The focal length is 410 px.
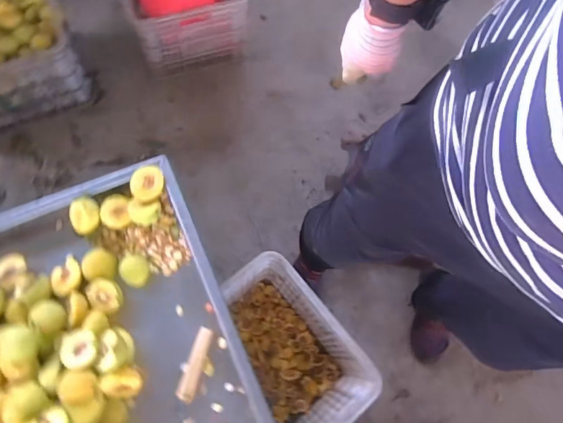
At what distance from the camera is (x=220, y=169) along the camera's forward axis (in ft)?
4.19

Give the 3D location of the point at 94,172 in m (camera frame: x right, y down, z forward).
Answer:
(-0.611, -0.129, 1.264)

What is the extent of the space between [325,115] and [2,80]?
3.234 ft

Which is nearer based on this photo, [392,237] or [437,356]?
[392,237]

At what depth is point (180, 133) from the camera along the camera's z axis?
127.8 centimetres

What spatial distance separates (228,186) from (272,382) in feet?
1.90

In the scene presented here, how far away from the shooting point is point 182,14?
111.5 centimetres

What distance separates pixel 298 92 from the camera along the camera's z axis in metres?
1.35

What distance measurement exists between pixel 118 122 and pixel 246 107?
1.397ft

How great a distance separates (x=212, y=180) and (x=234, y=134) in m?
0.17

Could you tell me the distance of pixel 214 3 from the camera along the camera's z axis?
3.670 feet

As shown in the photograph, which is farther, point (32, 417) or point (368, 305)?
point (368, 305)

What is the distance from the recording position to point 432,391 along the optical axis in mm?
1167

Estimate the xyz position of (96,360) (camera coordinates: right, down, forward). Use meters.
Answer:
(-0.301, 0.239, 0.653)

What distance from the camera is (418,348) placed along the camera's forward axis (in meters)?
1.09

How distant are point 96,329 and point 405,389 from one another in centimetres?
81.7

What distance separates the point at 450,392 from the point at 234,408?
2.169ft

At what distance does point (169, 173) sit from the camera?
76.5 centimetres

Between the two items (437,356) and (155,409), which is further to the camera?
(437,356)

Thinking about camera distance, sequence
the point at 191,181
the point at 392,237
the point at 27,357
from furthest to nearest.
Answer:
the point at 191,181, the point at 27,357, the point at 392,237

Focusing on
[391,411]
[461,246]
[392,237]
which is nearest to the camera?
[461,246]

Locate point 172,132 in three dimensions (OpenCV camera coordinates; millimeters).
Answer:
(-356, -259, 1277)

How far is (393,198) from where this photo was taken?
52.8 centimetres
